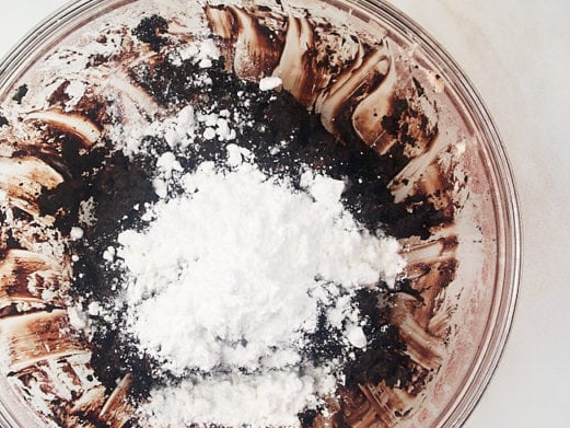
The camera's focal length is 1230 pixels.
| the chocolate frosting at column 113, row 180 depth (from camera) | 52.9 centimeters. |
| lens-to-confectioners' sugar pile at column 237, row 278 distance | 48.5 centimeters. |
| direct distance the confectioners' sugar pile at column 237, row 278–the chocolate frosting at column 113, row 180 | 8.0 centimeters. |
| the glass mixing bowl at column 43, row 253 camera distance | 53.3 centimeters. |
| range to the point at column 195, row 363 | 50.8 centimeters. |
